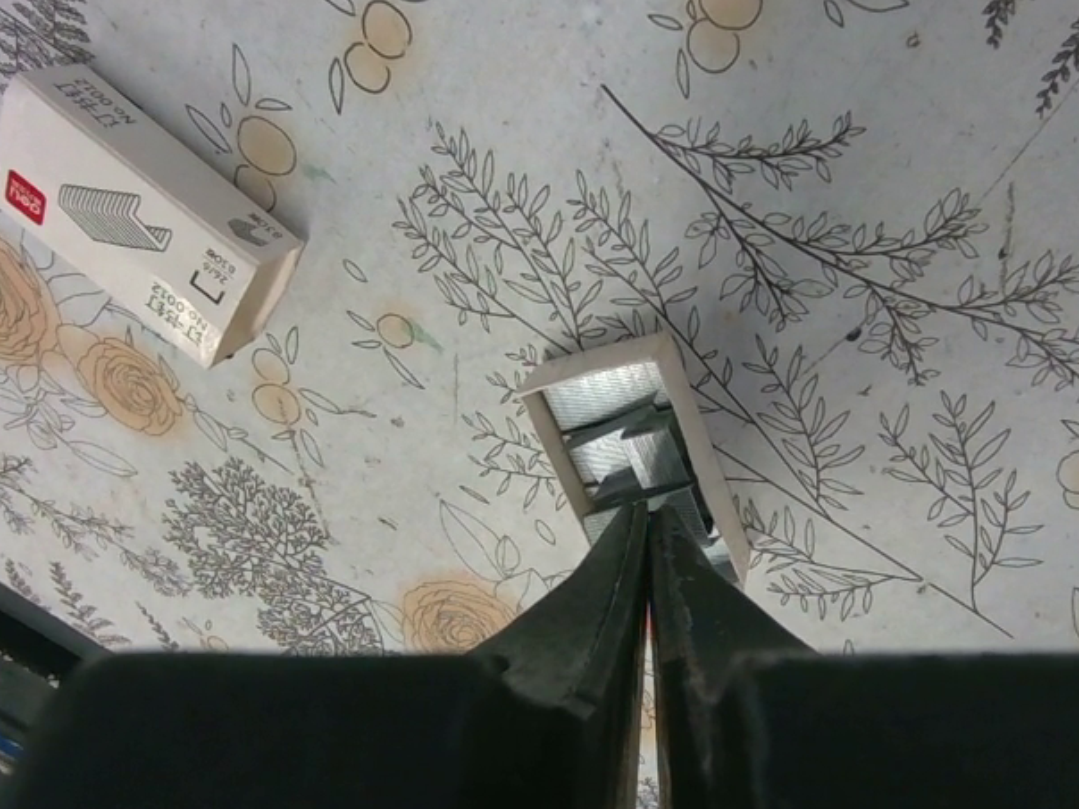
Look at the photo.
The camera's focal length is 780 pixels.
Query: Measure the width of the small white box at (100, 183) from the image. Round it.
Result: That'd be about 0.03 m.
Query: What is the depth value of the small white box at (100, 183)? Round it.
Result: About 0.15 m from the camera.
